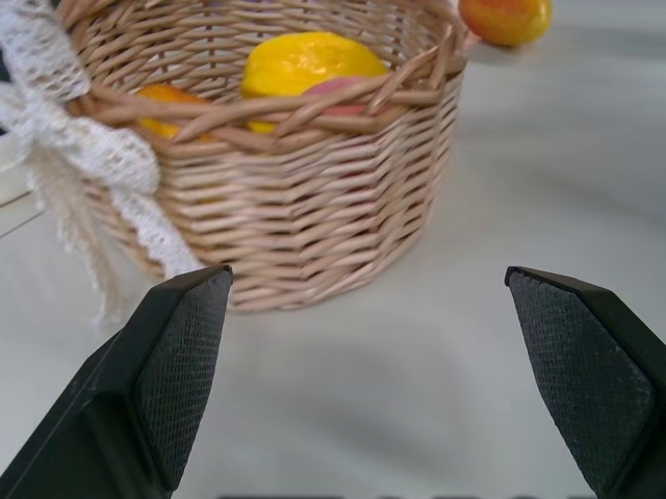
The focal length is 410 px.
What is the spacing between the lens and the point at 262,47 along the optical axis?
9.36 inches

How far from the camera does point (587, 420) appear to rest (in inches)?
2.83

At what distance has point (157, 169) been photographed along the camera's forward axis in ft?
0.442

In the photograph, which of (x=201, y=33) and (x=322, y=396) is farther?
(x=201, y=33)

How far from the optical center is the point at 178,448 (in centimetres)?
7.1

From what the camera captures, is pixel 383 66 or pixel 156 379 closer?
pixel 156 379

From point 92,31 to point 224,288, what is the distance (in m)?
0.195

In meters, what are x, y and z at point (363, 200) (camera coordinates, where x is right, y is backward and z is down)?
(0.013, -0.166, -0.020)

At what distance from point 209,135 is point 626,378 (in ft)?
0.405

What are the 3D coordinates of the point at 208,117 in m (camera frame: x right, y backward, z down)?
(-0.039, -0.128, -0.042)

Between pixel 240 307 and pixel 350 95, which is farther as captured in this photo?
pixel 240 307

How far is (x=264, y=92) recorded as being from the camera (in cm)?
23.0

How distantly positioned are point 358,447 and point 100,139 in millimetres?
137

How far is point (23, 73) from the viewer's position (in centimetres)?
12.4

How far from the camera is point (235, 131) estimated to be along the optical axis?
13.0 cm

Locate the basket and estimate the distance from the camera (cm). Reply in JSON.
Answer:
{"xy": [301, 209], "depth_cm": 15.6}

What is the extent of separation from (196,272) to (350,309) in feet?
0.362

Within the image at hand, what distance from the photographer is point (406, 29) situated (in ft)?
0.780
